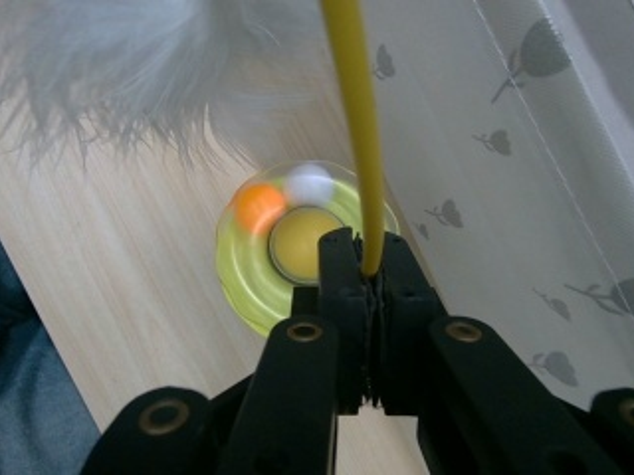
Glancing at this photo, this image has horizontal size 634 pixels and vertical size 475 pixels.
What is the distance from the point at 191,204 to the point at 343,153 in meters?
0.120

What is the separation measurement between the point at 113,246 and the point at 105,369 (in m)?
0.085

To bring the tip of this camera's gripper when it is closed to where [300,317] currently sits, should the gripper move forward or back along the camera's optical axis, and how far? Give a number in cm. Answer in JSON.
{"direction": "back", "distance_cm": 3.3}

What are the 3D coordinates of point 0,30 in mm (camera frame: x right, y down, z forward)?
(-225, -148, 306)

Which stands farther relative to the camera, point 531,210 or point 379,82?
point 379,82

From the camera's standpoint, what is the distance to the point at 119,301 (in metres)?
0.303

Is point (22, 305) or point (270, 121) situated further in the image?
point (22, 305)

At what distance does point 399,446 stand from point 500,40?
11.05 inches

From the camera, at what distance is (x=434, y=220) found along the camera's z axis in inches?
10.92

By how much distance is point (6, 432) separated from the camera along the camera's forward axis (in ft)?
1.021

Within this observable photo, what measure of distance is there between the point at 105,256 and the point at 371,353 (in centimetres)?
26.9

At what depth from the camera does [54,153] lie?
30.4 centimetres

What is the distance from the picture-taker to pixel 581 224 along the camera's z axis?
160mm

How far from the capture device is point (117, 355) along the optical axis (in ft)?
0.985

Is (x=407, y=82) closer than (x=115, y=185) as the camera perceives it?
Yes

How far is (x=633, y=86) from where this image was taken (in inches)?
14.19

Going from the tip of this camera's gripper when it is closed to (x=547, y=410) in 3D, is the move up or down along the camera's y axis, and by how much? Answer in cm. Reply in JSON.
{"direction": "down", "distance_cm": 1.6}

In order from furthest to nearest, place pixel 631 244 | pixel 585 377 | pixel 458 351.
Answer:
pixel 585 377 → pixel 631 244 → pixel 458 351

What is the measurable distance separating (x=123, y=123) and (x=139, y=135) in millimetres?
13

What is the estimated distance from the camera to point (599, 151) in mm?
141

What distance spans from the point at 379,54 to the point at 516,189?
115 mm

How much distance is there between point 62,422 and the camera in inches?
12.77

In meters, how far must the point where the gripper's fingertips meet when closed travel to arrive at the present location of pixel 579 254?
0.109

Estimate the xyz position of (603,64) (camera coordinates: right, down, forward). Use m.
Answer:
(0.242, -0.147, 0.359)

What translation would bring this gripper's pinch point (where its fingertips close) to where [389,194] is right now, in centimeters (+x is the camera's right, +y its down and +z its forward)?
(4.5, -3.9, 21.6)

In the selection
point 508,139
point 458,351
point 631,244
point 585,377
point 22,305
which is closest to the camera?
point 458,351

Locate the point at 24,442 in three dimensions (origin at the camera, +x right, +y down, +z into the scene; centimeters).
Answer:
(-21.3, 14.9, 31.3)
